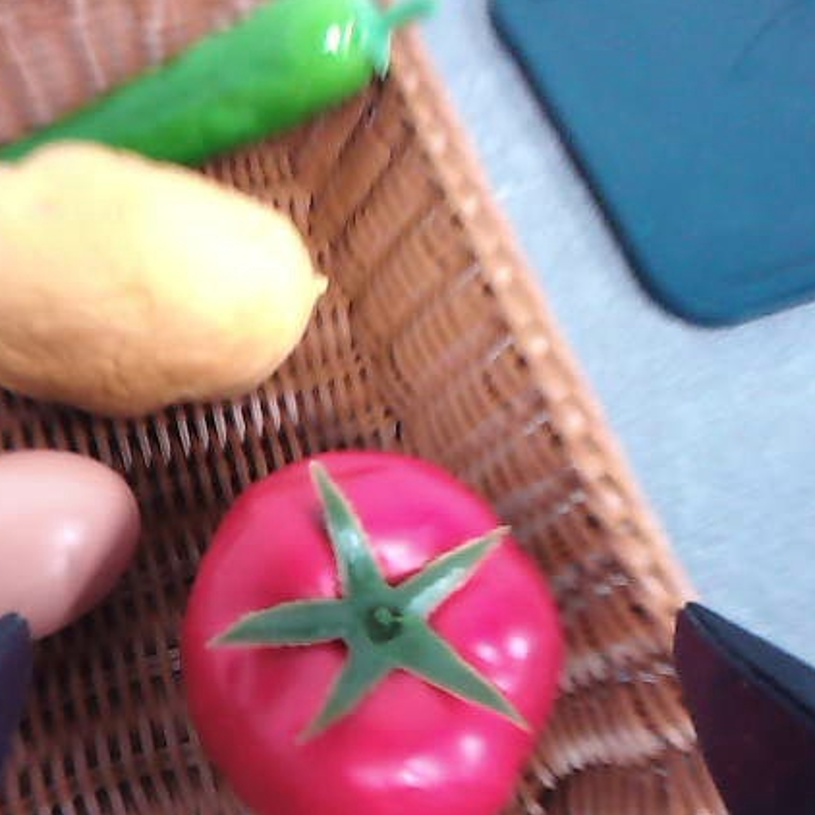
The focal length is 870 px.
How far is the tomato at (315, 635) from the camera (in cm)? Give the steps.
True size: about 7.4 cm
Opposite edges: (191, 594), (546, 713)
Apparent size = sqrt((546 - 191)^2 + (713 - 594)^2) = 374 px
Distance from the camera = focal length * true size / apparent size = 870 * 7.4 / 374 = 17.2 cm
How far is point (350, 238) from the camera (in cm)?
26.8
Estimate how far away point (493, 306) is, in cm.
21.9
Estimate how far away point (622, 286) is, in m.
0.30
